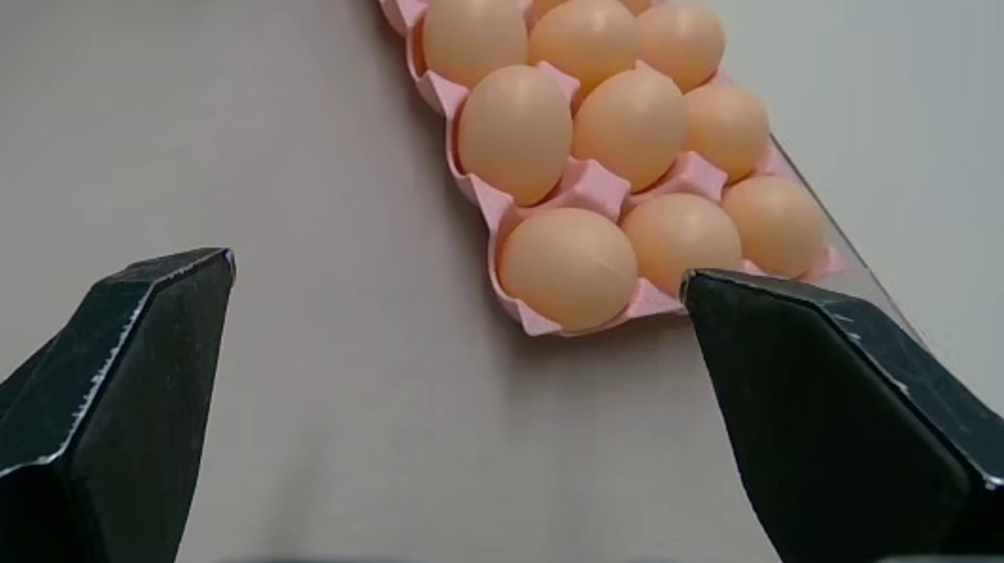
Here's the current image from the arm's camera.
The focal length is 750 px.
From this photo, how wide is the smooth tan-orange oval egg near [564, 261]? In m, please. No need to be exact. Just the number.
0.04

